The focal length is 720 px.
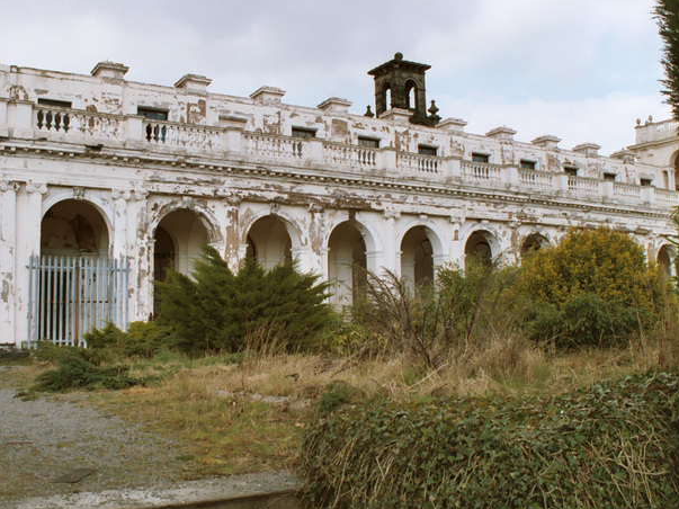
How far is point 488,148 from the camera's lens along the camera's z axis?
27.7 metres

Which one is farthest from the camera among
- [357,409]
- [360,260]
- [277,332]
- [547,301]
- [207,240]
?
[360,260]

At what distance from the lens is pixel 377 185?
22019 millimetres

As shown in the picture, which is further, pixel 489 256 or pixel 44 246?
pixel 489 256

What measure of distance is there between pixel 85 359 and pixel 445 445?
822 centimetres

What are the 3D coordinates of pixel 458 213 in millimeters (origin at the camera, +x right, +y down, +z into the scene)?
(3902, -1351, 23836)

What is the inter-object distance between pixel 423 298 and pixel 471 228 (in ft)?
47.8

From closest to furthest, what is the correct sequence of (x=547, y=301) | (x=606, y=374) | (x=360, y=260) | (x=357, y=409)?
(x=357, y=409) → (x=606, y=374) → (x=547, y=301) → (x=360, y=260)

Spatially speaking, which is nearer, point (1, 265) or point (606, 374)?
point (606, 374)

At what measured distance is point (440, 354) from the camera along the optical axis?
7.60 meters

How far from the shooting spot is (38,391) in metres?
9.72

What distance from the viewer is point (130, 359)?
12000 mm

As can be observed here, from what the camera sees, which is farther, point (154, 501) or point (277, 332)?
point (277, 332)

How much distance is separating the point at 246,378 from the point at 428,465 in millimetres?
4908

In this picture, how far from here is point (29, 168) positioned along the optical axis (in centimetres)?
1679

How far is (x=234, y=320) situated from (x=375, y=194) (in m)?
10.5

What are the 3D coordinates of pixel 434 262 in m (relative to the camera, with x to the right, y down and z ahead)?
(3.18, 0.28, 24.53)

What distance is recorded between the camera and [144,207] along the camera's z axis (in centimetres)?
1822

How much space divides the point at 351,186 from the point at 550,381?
1562cm

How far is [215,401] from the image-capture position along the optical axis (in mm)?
7915

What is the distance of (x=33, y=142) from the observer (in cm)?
1667

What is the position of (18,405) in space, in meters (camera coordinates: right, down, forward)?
(-3.86, 1.82, 8.53)

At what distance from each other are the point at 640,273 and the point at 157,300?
12860mm
